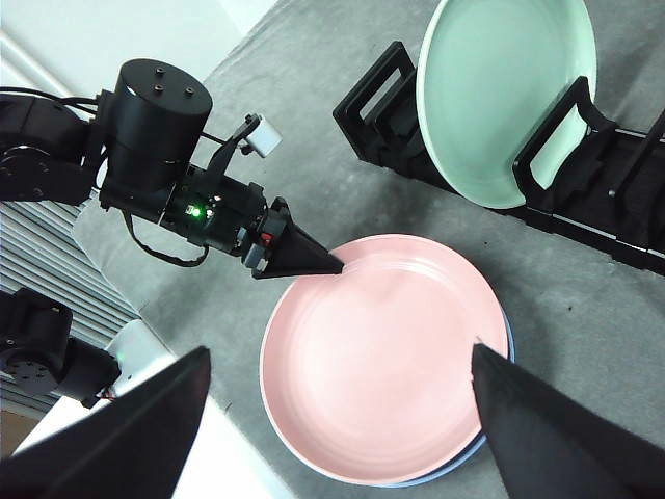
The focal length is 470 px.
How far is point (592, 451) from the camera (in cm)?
7.4
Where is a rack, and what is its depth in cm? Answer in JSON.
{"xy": [582, 199], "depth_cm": 41.0}
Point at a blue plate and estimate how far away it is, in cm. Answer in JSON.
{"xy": [447, 468], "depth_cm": 33.5}
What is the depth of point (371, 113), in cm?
52.4
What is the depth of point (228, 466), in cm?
43.9
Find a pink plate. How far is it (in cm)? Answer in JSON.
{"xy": [384, 355], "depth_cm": 41.1}
